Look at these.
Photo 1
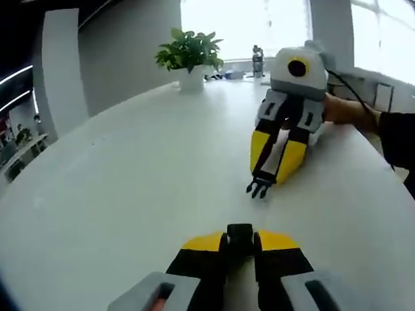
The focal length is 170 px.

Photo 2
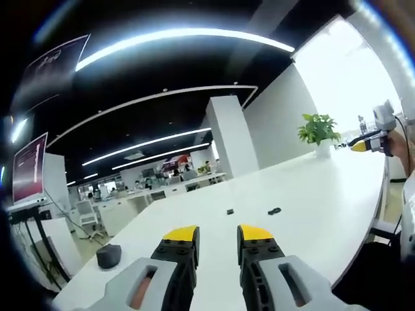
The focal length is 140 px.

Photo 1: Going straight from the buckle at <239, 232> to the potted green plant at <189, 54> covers 0.873 m.
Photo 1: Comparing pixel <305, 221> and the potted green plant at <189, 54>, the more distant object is the potted green plant at <189, 54>.
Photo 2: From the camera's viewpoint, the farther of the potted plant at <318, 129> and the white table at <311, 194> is the potted plant.
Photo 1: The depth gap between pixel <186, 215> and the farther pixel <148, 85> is 2.294 m.
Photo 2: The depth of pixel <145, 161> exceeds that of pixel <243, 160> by 1.596 m.
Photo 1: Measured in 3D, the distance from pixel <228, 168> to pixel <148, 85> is 2.700 m.
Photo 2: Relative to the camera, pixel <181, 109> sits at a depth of 3.445 m.
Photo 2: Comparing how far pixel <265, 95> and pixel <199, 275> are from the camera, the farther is pixel <265, 95>.
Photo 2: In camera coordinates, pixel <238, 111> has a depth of 3.365 m.
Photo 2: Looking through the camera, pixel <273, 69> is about 2.294 m away.
